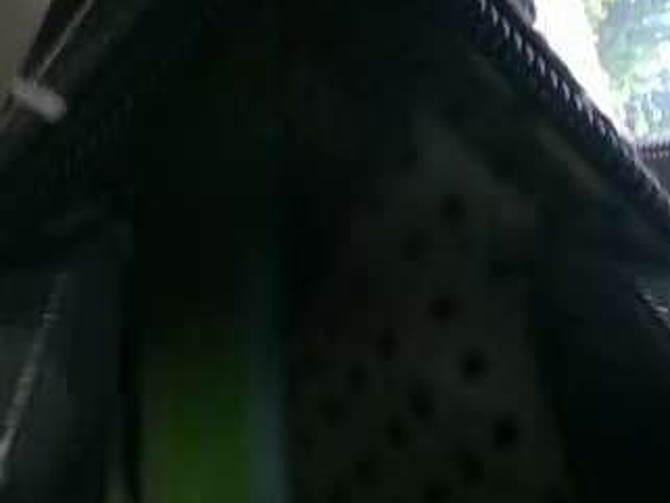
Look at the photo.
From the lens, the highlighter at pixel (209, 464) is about 85 mm away.
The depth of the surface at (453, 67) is 82 mm.
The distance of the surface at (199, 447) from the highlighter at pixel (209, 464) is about 2 mm.
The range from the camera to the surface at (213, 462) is 86 mm.
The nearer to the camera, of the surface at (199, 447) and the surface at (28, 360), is the surface at (28, 360).
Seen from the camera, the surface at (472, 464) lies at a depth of 90 mm.
